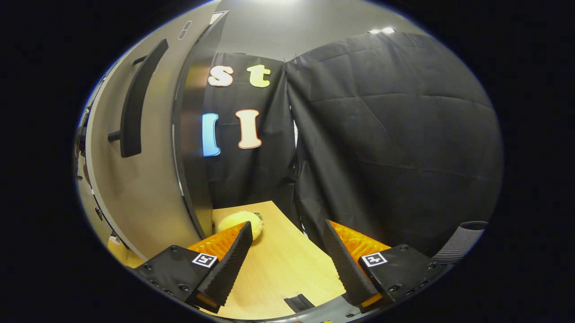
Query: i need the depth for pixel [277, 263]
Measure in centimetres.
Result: Approximately 36.0 cm.
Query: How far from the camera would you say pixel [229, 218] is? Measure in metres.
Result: Approximately 0.543 m.
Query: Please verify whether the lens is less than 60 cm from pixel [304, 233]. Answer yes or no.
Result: No.
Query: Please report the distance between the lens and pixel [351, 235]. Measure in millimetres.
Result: Approximately 104 mm.
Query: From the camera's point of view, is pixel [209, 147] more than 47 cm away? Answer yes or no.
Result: Yes.
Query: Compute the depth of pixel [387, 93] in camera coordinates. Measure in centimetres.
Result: Approximately 45.8 cm.
